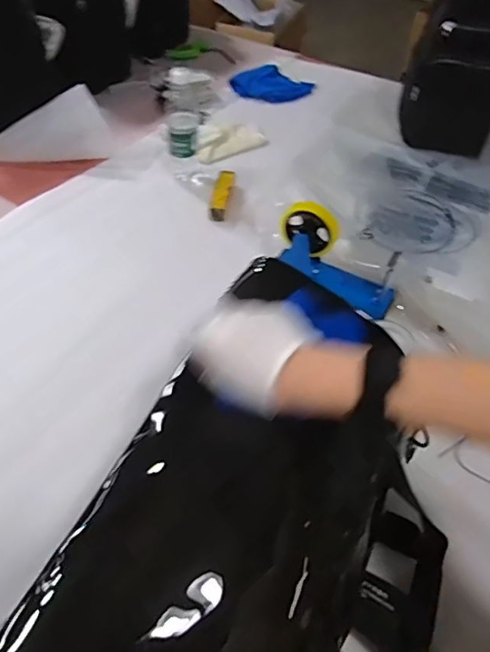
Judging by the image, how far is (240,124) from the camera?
1.19 meters

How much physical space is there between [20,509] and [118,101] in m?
0.99

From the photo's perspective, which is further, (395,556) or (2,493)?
(2,493)

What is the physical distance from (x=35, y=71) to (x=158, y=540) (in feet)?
3.48

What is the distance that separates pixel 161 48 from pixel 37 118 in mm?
548

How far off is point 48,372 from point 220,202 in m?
0.44

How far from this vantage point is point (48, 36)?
113.2 centimetres

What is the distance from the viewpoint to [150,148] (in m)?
1.11

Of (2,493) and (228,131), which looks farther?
(228,131)

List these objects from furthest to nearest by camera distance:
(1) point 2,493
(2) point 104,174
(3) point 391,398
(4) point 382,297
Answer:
1. (2) point 104,174
2. (4) point 382,297
3. (1) point 2,493
4. (3) point 391,398

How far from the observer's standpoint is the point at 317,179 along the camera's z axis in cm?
103.4

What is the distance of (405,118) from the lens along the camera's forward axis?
3.911ft

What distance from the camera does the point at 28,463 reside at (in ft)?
2.50

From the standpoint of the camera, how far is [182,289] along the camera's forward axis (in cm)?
91.9

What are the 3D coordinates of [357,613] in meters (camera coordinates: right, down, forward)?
(0.115, 0.295, 0.572)

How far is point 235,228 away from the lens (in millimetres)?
983

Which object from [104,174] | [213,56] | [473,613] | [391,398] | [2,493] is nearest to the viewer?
[391,398]

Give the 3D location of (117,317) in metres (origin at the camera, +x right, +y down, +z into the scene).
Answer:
(-0.219, -0.017, 0.889)

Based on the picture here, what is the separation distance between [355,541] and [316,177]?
74.0 cm

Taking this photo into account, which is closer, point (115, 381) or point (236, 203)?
point (115, 381)

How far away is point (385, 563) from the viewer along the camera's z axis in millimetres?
622

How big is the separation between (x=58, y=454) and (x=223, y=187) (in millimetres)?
573

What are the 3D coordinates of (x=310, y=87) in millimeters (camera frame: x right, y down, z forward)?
(175, -641, 1363)
